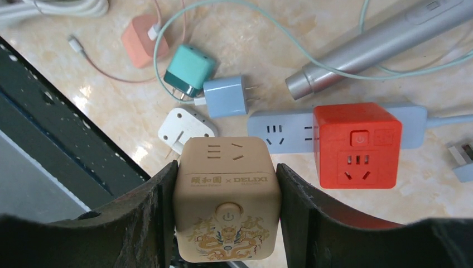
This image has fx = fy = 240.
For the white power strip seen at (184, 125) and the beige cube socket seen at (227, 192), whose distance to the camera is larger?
The white power strip.
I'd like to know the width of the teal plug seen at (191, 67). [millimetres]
42 millimetres.
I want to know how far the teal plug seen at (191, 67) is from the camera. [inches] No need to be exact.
10 inches.
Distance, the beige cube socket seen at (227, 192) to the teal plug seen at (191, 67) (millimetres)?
175 millimetres.
